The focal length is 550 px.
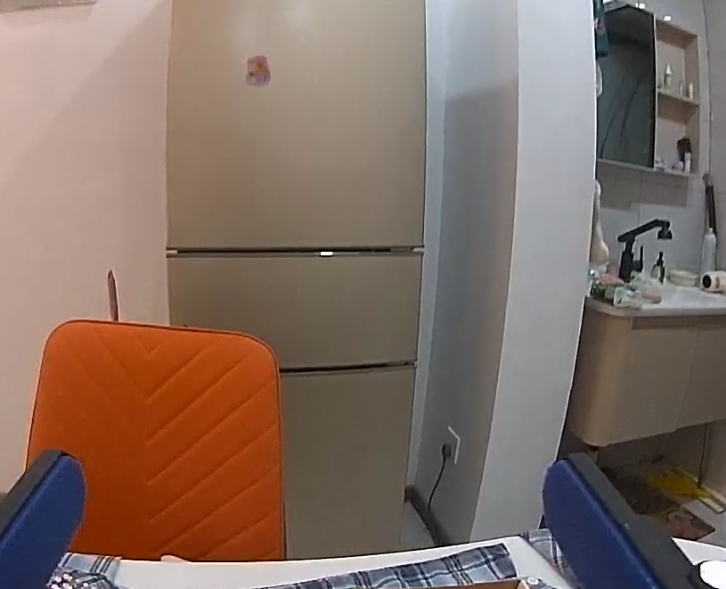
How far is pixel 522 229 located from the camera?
124.1cm

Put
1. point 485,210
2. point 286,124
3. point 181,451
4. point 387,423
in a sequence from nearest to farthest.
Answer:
point 181,451, point 286,124, point 387,423, point 485,210

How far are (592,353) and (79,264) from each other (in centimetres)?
146.3

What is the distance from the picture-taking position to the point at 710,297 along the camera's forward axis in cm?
159.3

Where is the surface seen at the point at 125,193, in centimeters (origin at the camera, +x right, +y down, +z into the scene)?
(-65.6, -28.4, 140.2)

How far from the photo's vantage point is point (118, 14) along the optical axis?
1286 millimetres

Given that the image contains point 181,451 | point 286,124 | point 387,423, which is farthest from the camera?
point 387,423

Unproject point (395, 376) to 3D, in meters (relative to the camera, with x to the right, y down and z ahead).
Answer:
(0.071, 0.174, 1.152)

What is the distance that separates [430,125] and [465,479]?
3.397 ft

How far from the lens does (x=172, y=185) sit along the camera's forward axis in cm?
96.5

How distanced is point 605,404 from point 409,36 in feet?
3.562

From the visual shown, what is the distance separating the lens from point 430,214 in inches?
65.12

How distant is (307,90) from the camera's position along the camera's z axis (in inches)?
38.95

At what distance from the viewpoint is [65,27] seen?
1.253 m

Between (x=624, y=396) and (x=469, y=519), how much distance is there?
1.823ft

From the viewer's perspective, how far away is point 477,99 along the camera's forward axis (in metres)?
1.381

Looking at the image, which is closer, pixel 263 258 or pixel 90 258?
pixel 263 258

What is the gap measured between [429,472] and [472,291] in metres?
0.625

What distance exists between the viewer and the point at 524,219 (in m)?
1.237

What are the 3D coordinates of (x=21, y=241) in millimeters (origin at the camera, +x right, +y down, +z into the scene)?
(-975, -155, 1350)

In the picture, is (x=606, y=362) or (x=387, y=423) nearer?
(x=387, y=423)

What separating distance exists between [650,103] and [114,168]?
5.817 feet

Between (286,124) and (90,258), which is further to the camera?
(90,258)
